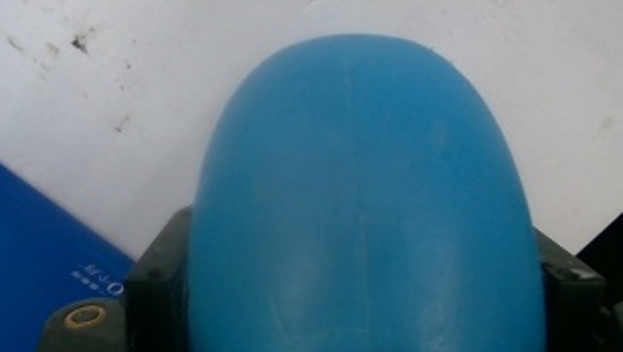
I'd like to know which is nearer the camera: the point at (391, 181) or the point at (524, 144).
the point at (391, 181)

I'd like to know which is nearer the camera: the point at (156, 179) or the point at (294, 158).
the point at (294, 158)

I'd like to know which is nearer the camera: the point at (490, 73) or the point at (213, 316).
the point at (213, 316)

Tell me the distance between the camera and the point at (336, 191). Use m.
about 0.071 m

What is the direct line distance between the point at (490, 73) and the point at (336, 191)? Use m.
about 0.162 m

